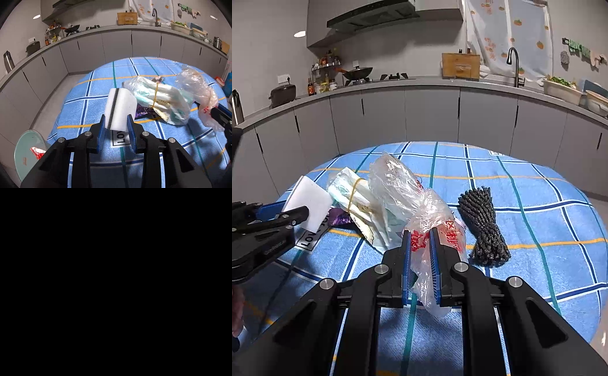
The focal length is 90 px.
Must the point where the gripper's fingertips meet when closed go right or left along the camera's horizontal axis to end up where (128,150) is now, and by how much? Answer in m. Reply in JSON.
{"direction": "right", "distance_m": 0.021}

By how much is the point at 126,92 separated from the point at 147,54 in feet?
4.301

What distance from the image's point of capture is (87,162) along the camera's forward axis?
0.047 metres

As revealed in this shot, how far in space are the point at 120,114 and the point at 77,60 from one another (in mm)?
1593

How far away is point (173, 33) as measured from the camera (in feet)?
2.794

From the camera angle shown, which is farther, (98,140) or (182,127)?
(182,127)

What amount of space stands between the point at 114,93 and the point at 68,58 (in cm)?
165.2

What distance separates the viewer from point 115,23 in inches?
51.43

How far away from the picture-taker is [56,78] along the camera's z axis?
1270 millimetres

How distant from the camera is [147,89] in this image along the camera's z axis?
0.153 m

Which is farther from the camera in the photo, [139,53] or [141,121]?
[139,53]

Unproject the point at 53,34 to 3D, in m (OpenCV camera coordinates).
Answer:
(-1.431, -1.394, 1.293)

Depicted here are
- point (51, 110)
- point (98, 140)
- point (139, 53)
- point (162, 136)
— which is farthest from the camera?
point (139, 53)

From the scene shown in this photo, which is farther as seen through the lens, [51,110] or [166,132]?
[51,110]

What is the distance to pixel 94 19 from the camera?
126.3cm

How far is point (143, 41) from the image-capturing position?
105.5 centimetres

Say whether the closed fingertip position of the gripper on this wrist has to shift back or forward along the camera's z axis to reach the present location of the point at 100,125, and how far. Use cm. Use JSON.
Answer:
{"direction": "back", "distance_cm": 3.6}

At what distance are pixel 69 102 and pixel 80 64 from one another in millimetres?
1443

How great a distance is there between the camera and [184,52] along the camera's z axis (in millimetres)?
1001

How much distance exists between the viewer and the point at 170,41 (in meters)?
0.951

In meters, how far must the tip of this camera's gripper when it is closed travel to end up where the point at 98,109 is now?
0.077

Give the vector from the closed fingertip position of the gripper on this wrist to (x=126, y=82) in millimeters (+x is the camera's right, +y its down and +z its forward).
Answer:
(19, -58, 34)

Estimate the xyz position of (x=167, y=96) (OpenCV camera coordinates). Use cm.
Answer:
(9.3, 0.3, 14.2)

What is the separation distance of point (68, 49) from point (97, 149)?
5.390 feet

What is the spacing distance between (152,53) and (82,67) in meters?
1.203

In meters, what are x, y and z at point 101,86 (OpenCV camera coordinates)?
(-0.043, -0.026, 0.256)

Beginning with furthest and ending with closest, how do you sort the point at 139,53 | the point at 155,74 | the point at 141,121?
the point at 139,53 > the point at 155,74 > the point at 141,121
